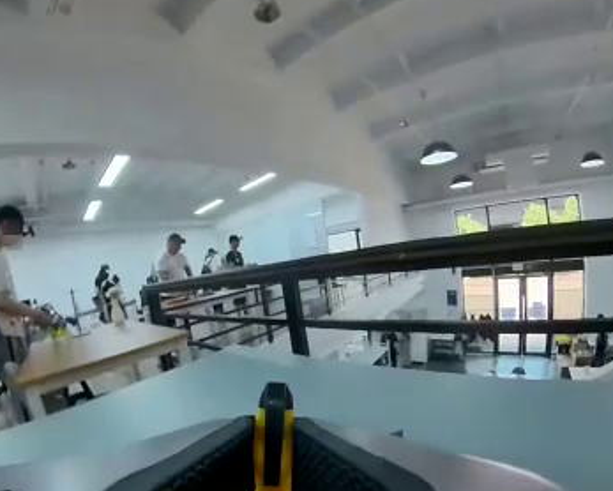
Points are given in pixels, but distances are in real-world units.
How far from the spot at (361, 110) is the spot at (262, 90)? Reply in plain English.
Straight line: 7.0 feet.
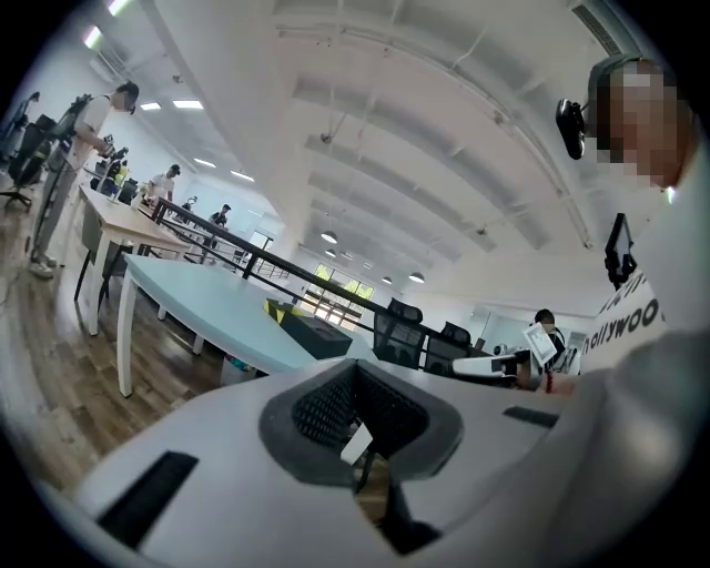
How far from the spot at (346, 140) is the spot at (439, 192)? Reply in plain English.
Straight line: 7.3 feet.
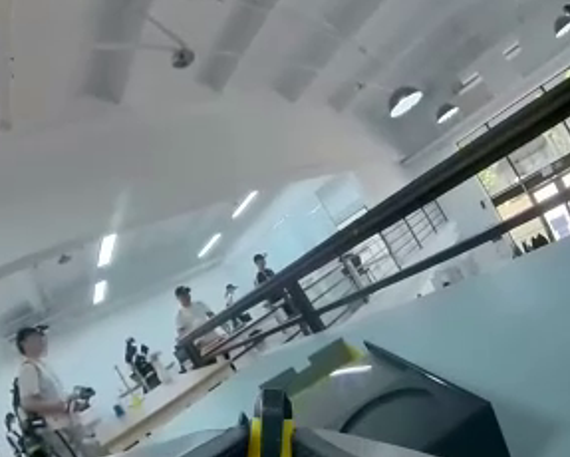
How far from the spot at (66, 243) is the spot at (72, 229)? Reply in plain English.
Straight line: 0.4 feet.
